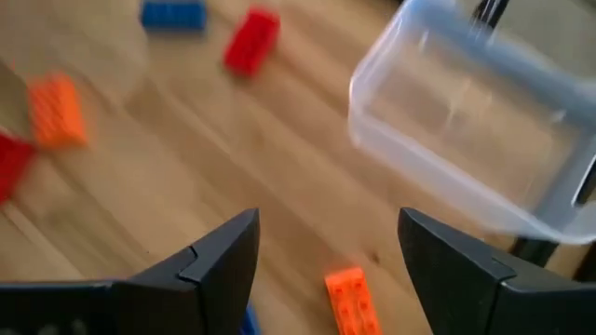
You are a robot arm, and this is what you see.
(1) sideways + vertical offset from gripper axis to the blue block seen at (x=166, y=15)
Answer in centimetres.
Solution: You'd move 15.1 cm left and 9.5 cm up.
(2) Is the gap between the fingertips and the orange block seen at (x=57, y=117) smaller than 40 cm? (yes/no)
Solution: yes
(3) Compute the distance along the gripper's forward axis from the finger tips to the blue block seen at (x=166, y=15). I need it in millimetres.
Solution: 240 mm or so.
